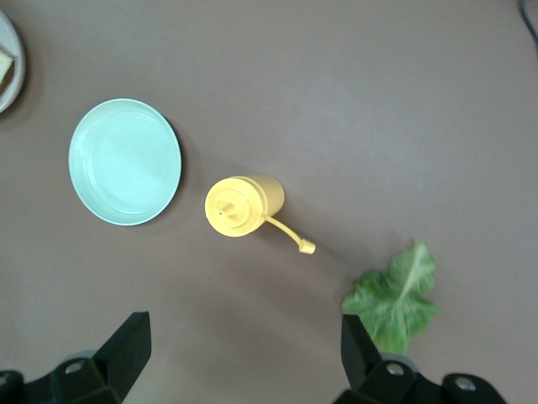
The leaf at 389,302 within 200 mm of the fingers' ends? (yes/no)
=> no
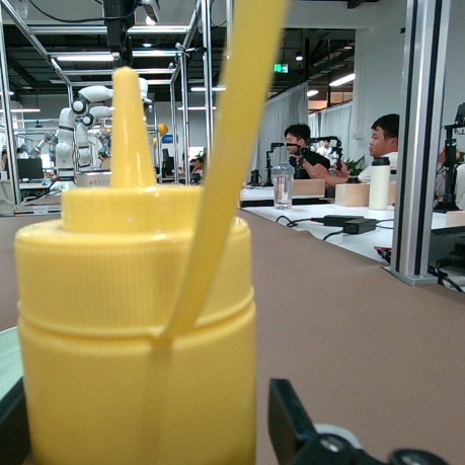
The yellow squeeze bottle at 137,404 within 200 mm of the fingers' ends? (yes/no)
=> yes
